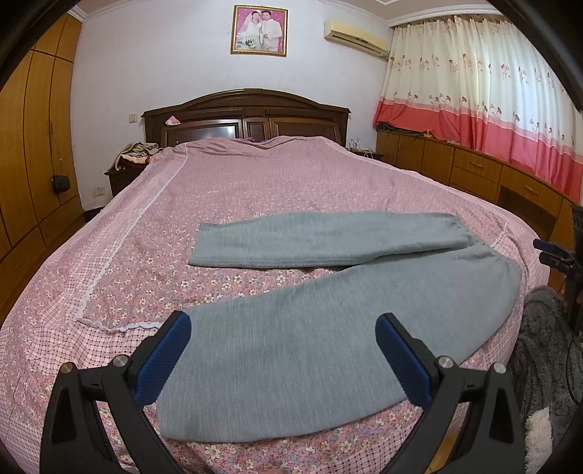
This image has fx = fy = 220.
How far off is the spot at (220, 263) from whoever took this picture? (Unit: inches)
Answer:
12.4 inches.
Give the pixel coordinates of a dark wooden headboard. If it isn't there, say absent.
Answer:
(247, 113)
